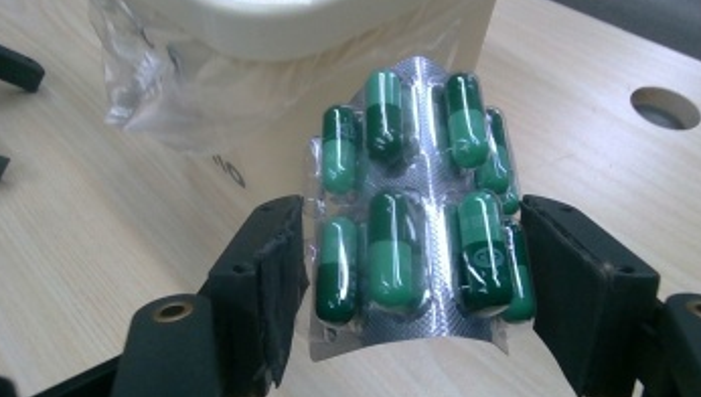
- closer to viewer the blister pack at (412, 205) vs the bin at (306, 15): The blister pack
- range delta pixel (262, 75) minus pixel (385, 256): 62 millimeters
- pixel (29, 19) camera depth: 391 millimeters
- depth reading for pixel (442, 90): 99 millimeters
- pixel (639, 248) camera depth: 242 millimeters
